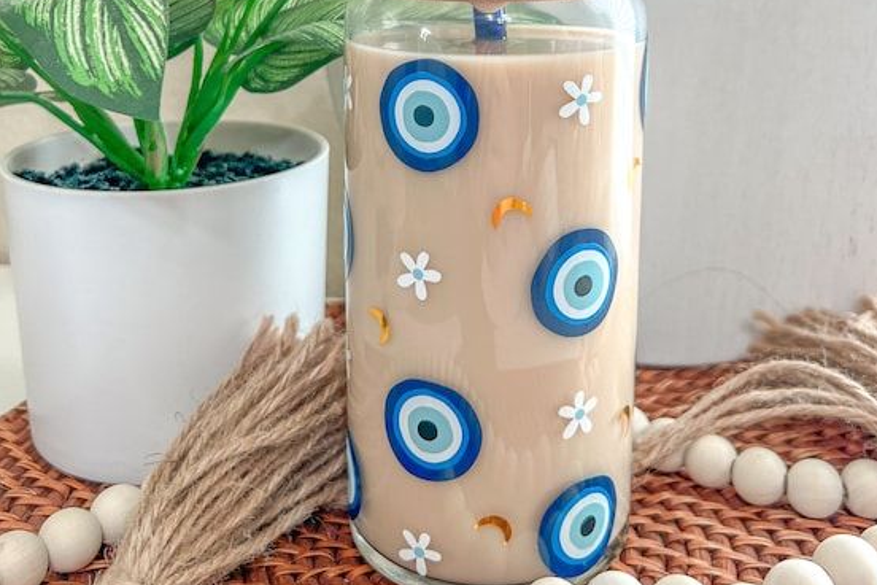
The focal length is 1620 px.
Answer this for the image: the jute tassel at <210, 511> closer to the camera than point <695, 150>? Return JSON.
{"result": true}
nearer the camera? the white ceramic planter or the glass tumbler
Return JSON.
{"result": "glass tumbler"}
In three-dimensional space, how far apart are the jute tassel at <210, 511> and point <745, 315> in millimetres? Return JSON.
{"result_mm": 186}
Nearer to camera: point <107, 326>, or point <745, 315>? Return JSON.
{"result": "point <107, 326>"}
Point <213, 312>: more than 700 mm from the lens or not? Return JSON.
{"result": false}
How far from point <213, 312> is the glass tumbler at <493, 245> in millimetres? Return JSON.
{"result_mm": 98}
